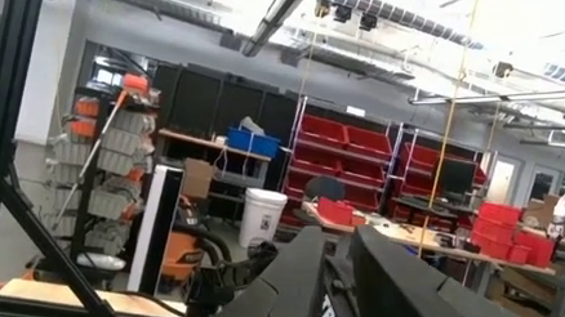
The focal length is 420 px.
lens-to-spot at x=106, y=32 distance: 15 feet
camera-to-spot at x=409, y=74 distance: 16 feet
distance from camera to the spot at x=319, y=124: 13 feet
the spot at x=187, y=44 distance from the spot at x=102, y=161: 9 feet
